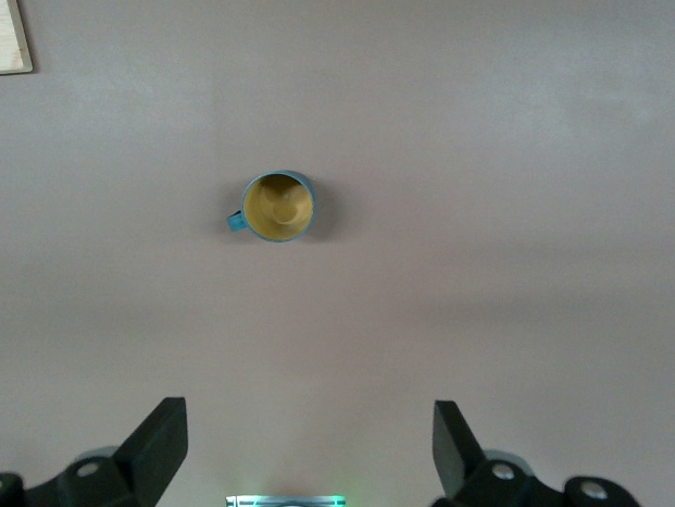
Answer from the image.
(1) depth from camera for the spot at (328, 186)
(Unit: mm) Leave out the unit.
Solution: 565
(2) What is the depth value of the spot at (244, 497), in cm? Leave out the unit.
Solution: 69.7
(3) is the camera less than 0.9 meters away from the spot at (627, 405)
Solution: yes
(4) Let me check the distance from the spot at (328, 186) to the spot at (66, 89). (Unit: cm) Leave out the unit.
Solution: 35.2
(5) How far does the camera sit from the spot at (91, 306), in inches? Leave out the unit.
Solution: 23.9
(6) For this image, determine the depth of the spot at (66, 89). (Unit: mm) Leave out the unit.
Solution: 531
